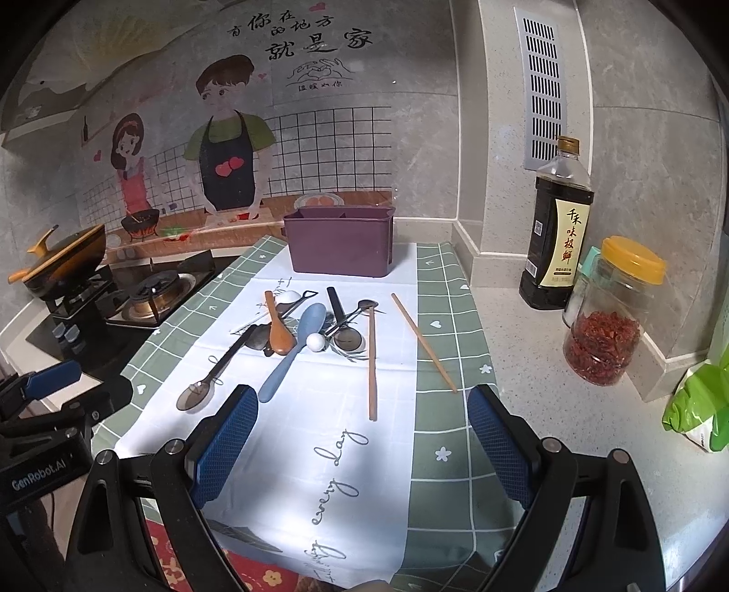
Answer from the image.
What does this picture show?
A kitchen counter with spoons, chopsticks and other utensils spread on a cloth in front of a purple bin, with a stove on the left and a bottle and jar on the right.
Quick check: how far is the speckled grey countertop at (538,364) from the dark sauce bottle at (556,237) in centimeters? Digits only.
17.8
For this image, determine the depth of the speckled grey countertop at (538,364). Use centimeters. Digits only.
28.8
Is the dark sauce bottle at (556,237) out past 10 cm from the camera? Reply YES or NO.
YES
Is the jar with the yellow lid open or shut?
The jar is shut.
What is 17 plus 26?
It's 43.
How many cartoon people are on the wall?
There are two cartoon people on the wall.
